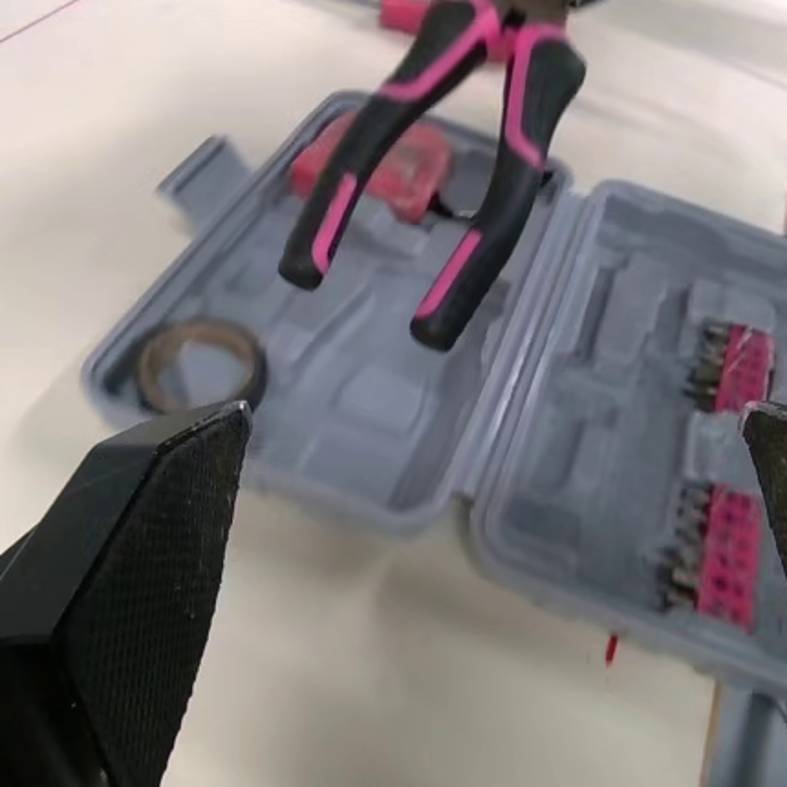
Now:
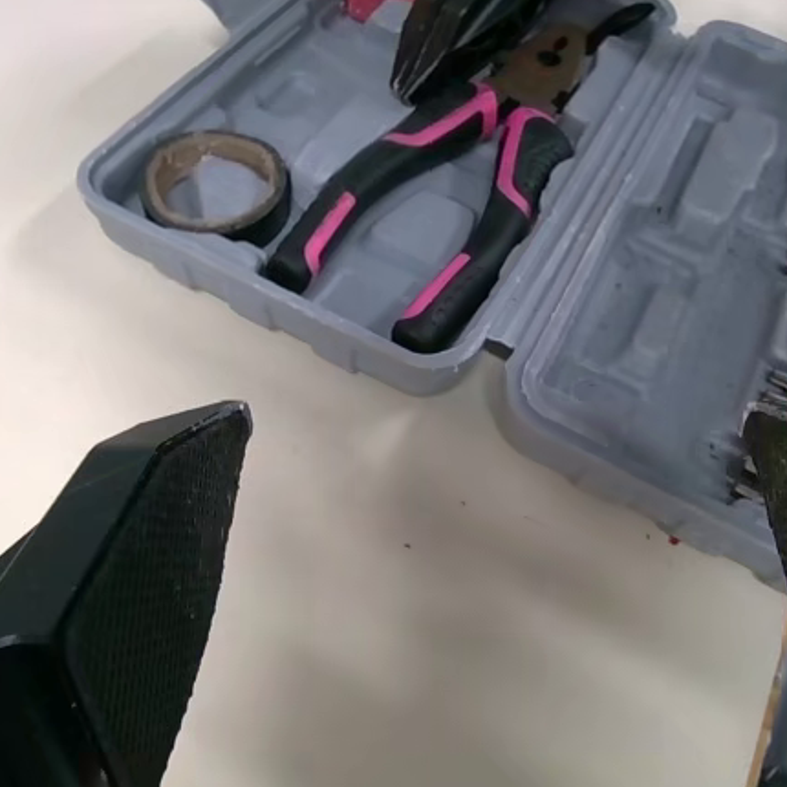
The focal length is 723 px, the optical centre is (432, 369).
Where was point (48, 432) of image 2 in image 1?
hidden
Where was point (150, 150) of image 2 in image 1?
[139, 344]
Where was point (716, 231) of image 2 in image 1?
[627, 368]
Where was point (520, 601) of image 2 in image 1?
[504, 715]
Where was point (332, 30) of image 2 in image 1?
[282, 209]
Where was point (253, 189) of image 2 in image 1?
[233, 371]
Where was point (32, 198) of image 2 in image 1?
[34, 393]
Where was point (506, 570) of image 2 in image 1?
[489, 689]
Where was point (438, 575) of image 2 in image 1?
[433, 701]
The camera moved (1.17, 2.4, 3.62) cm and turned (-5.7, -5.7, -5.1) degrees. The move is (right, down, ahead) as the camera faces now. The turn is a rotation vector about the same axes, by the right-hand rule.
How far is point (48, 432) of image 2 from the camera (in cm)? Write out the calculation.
Match in image 1: hidden, so can't triangulate
Depth ≈ 17.4 cm
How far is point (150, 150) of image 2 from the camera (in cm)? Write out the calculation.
Match in image 1: (139, 344)
Lens distortion: small
With the camera's turn undone = (139, 344) rotated by (5.7, 5.7, 5.1) degrees = (224, 251)
Shift in y = 251 - 150 = 101 px
Pixels from centre = 251 - 369 = -118 px
Depth = (focal length · move down - pixels from centre · move ahead) / shift = (723 · 2.4 - (-118) · 3.62) / 101 = (1735.2 - (-427.16)) / 101 = 2162.36 / 101 = 21.4 cm
